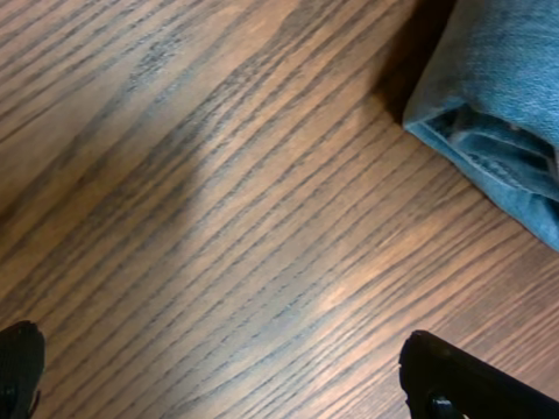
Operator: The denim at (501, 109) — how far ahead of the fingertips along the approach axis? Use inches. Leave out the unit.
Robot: 1.3
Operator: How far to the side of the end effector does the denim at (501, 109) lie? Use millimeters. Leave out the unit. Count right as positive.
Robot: 76
